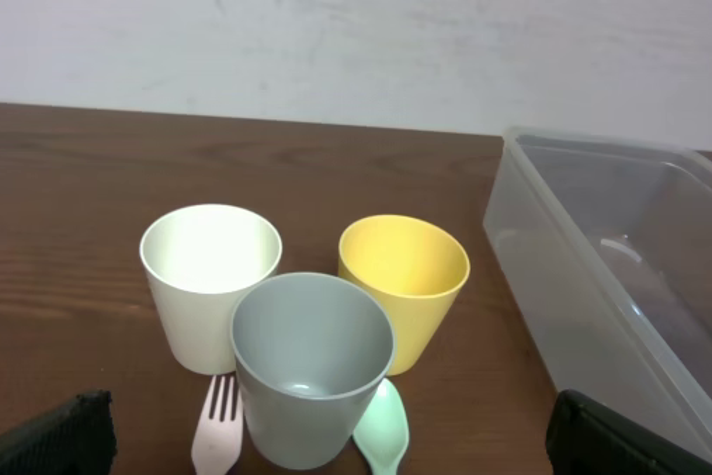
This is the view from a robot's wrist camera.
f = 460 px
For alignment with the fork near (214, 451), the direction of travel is left.
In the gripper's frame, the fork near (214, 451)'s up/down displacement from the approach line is 5.1 in down.
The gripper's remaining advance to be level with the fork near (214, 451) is 3.9 in.
